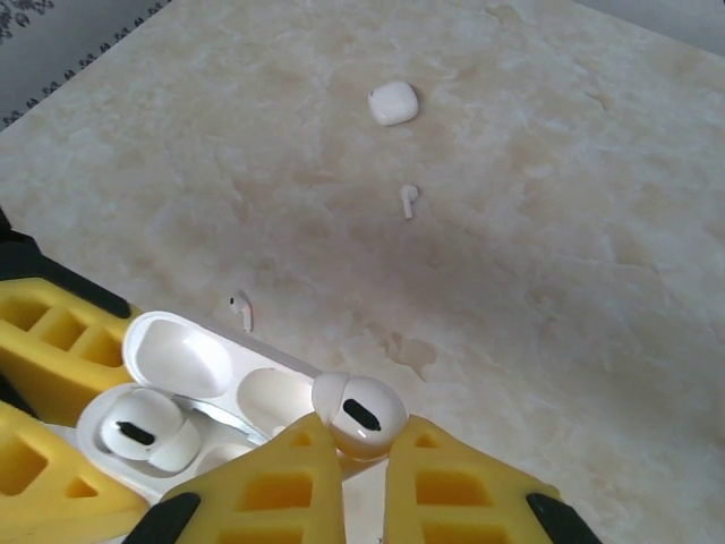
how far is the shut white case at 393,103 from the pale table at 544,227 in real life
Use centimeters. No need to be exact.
18 cm
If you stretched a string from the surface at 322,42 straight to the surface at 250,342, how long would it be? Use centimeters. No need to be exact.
48 cm
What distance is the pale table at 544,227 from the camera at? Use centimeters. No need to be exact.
38 cm
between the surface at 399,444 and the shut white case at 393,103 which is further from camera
The shut white case at 393,103
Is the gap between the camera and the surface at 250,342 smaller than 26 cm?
Yes
